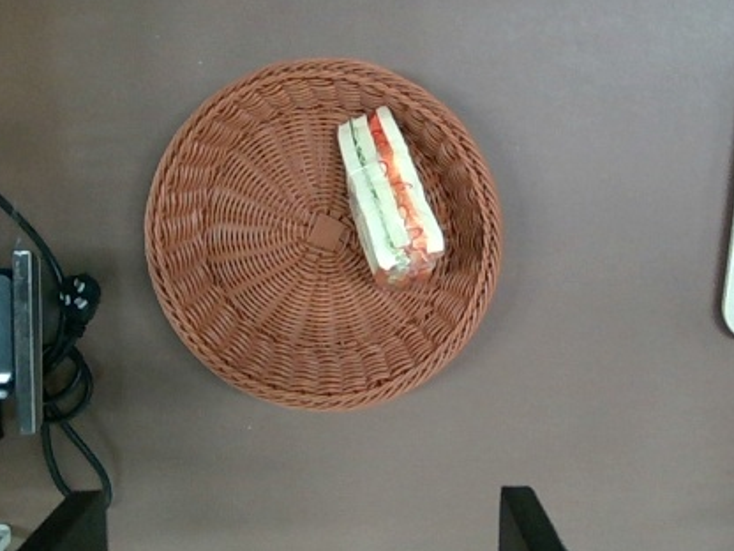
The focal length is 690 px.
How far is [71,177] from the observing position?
0.609m

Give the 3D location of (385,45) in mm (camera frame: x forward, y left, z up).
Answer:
(574, -16, 197)

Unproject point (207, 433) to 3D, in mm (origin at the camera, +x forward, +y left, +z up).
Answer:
(657, 148, -146)

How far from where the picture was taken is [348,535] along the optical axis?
0.676m

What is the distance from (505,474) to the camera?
0.656 metres

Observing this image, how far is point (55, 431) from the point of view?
66.1cm

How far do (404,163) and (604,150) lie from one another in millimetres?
193

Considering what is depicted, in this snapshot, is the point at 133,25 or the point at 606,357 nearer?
the point at 133,25

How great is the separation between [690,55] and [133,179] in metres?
0.498

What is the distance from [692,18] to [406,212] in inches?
12.23

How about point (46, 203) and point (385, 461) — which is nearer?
point (46, 203)

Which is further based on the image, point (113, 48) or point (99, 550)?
point (113, 48)

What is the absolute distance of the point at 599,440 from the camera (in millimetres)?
646

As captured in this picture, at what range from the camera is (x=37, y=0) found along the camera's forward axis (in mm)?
576

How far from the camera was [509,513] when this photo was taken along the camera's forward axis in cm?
13.8

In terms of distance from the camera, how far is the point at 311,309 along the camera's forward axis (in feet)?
2.002

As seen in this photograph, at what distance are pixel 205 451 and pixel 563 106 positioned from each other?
454mm

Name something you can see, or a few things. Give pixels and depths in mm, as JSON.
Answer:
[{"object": "reddish-brown wicker basket", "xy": [246, 308], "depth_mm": 611}, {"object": "triangular white-bread sandwich", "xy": [390, 195], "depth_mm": 507}]
